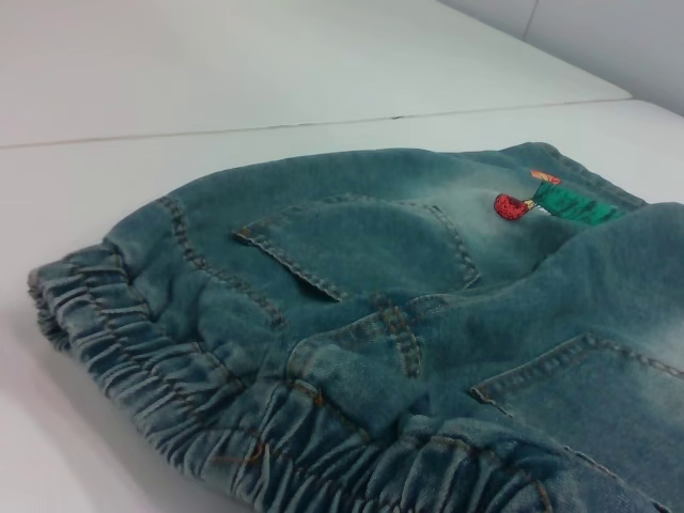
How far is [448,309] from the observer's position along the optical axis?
33.2cm

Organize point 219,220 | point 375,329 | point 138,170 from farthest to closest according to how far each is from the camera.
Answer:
point 138,170 → point 219,220 → point 375,329

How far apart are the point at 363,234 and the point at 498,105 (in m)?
0.40

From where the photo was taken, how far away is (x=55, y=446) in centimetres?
24.6

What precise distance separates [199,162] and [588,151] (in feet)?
1.37

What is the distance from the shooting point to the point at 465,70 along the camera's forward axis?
0.83 metres

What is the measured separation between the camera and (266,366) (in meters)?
0.27

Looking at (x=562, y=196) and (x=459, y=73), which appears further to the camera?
(x=459, y=73)

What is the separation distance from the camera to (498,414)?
0.31m

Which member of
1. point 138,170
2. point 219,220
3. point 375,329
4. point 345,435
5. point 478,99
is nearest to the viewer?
point 345,435

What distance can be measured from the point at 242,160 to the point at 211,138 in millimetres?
37

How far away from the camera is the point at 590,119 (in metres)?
0.78

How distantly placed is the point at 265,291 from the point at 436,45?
0.68 metres

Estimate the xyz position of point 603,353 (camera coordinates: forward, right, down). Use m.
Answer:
(0.367, 0.150, 0.052)

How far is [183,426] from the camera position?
0.24 meters

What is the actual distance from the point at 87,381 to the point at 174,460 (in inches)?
2.48

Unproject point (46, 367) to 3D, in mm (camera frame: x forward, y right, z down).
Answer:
(276, -121, 45)

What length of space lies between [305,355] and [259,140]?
0.29m

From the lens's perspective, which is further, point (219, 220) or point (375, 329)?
point (219, 220)

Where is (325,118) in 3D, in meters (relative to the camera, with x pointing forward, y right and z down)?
(0.585, -0.009, -0.128)

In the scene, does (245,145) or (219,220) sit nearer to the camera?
(219,220)

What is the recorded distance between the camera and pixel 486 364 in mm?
334

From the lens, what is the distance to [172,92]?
0.55m
